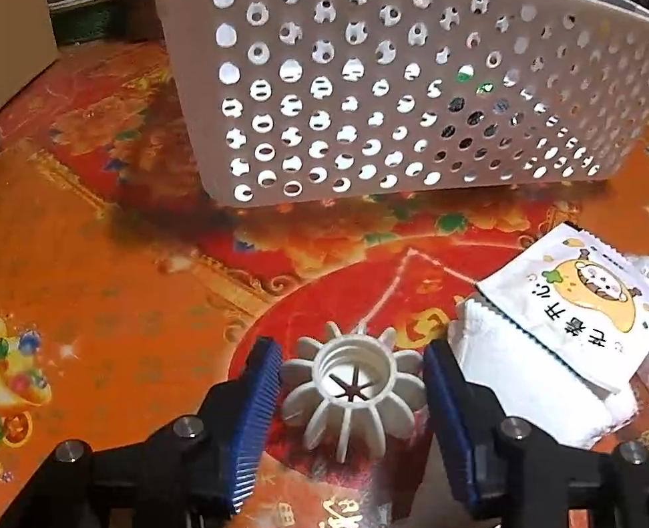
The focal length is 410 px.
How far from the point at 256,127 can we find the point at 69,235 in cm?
14.2

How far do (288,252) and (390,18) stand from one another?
127 mm

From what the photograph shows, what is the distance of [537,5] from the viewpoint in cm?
13.8

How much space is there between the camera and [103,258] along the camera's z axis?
211 mm

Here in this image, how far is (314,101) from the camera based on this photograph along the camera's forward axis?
0.172 meters

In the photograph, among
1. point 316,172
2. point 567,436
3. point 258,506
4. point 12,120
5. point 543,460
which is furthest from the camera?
point 12,120

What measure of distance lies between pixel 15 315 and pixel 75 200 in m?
0.097

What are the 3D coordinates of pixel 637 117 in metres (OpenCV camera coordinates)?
(0.210, -0.097, 0.205)

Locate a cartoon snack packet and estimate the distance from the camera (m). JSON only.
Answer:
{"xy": [583, 309], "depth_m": 0.142}

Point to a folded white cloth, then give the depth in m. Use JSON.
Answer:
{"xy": [516, 375], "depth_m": 0.132}

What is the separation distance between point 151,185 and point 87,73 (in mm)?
294

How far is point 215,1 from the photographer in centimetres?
12.8

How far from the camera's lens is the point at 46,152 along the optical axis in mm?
288

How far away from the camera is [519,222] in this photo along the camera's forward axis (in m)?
0.236

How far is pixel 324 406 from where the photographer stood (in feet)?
0.394

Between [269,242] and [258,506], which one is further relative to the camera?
[269,242]

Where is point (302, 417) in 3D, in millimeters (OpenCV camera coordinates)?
(-8, 50, 129)

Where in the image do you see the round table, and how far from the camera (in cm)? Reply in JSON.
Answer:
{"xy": [95, 289], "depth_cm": 19.7}

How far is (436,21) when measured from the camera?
5.68 inches

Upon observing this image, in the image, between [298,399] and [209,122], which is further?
[209,122]
